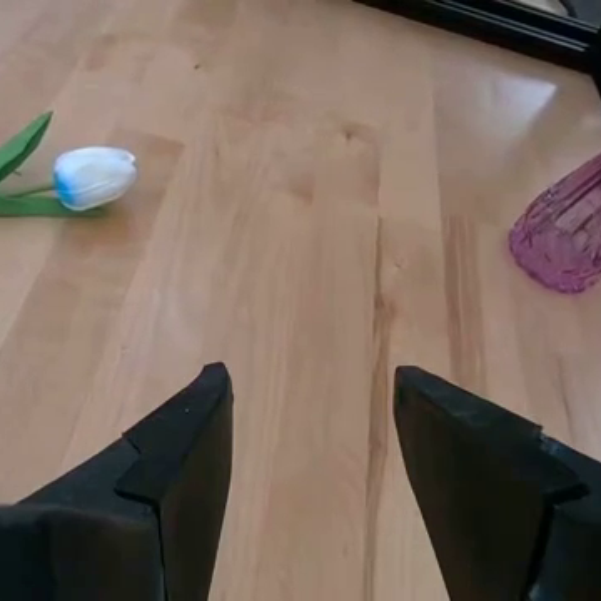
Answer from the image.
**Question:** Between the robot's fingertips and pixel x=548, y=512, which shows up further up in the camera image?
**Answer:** the robot's fingertips

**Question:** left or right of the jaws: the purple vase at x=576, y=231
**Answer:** right

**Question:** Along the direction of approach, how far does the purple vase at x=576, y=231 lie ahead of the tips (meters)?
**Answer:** 0.243 meters

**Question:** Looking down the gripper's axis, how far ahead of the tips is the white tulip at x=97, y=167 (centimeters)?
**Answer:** 20.9 centimeters

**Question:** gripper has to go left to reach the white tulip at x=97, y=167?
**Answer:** yes

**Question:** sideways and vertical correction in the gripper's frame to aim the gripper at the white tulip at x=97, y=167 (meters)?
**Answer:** left 0.102 meters, up 0.026 meters

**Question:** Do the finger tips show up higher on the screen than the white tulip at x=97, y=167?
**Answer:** no

